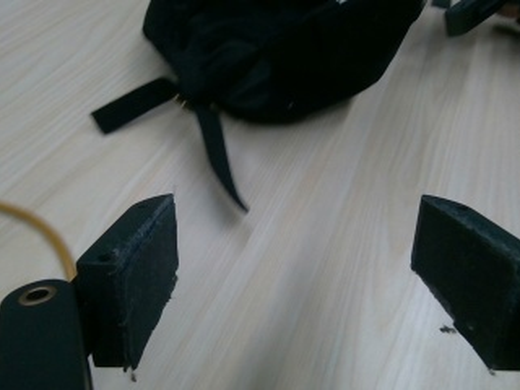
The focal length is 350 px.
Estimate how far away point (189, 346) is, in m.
0.159
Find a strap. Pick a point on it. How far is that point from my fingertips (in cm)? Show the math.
Where the fingertips would meet: at (296, 215), depth ~ 11.2 cm
Strap: at (112, 116), depth ~ 23.6 cm
Ahead = object depth - fingertip depth = 23.6 - 11.2 = 12.4 cm
Right of the fingertips ~ -11.2 cm
Down from the fingertips ~ -5.9 cm
Total distance = sqrt(ahead**2 + right**2 + down**2) = sqrt(12.4**2 + (-11.2)**2 + (-5.9)**2) = 17.7 cm
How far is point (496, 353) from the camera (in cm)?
7.2
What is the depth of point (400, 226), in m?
0.204
